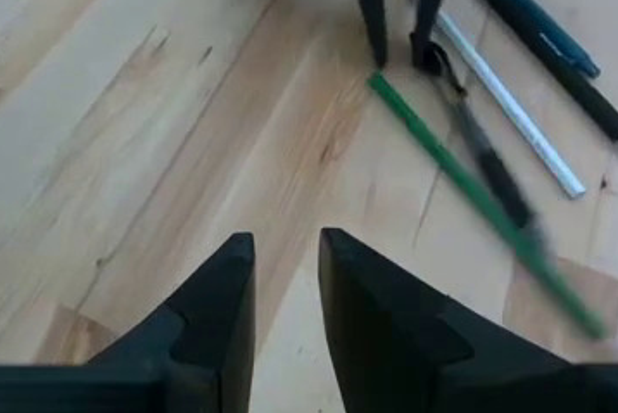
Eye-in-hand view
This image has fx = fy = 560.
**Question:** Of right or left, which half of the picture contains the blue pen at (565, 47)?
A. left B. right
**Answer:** B

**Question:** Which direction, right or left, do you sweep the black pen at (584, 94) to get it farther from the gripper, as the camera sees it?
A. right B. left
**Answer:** A

